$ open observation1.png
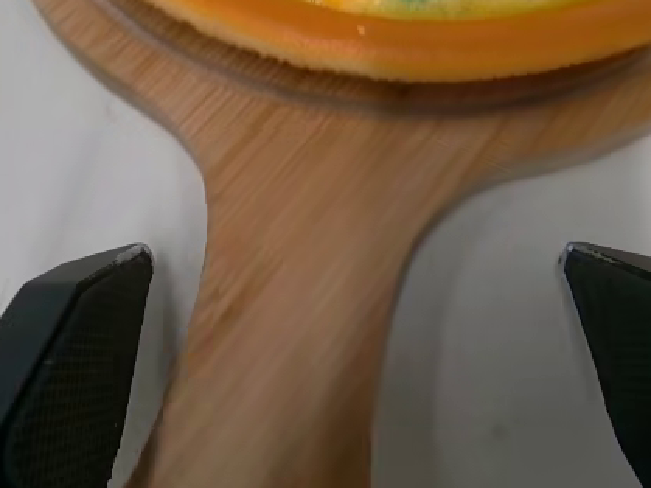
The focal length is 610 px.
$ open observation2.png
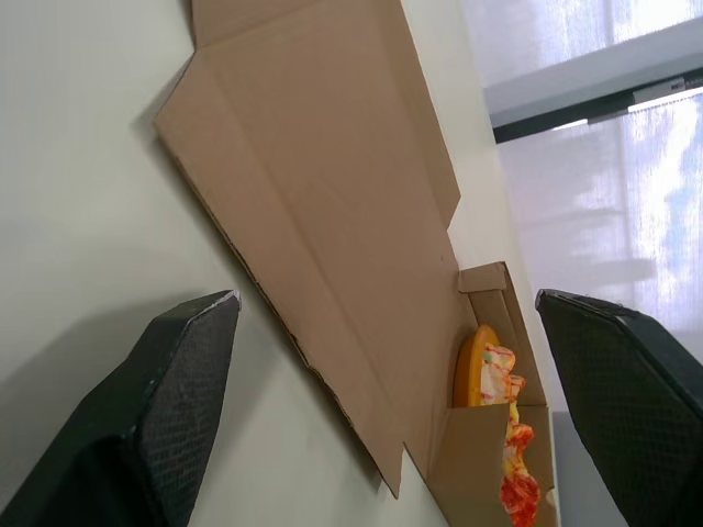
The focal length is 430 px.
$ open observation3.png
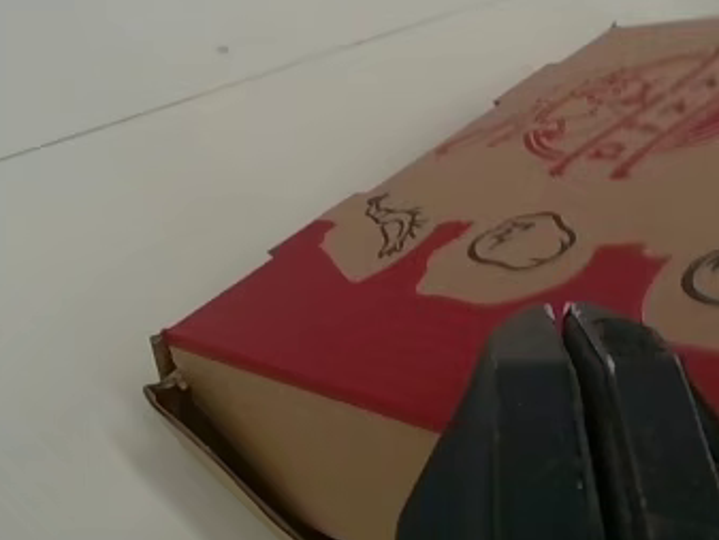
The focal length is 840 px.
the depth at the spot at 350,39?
approx. 30.6 cm
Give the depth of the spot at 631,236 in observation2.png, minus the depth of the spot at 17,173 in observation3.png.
72.8 cm
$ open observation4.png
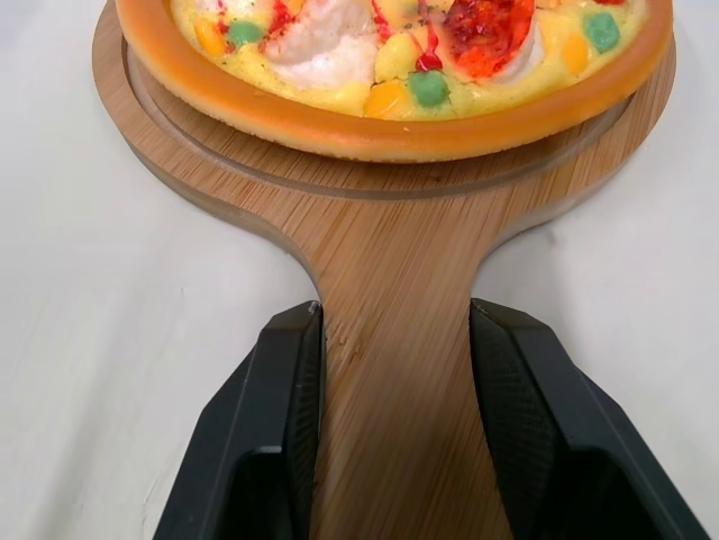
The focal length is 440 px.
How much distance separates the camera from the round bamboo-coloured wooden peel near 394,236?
approx. 10.5 cm
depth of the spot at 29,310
approx. 10.8 cm
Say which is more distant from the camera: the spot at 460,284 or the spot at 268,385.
the spot at 460,284
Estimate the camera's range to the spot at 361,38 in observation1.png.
approx. 9.6 cm
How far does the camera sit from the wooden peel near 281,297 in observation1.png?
approx. 9.6 cm
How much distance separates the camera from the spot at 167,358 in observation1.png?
approx. 9.8 cm
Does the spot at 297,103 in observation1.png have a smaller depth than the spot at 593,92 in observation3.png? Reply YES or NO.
YES
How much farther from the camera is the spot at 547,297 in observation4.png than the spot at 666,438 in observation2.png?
5.6 cm
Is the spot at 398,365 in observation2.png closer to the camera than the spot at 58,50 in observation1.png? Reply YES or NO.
NO
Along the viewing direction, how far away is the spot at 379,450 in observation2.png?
approx. 17.0 cm
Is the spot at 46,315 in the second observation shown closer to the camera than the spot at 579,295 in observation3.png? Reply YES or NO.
YES
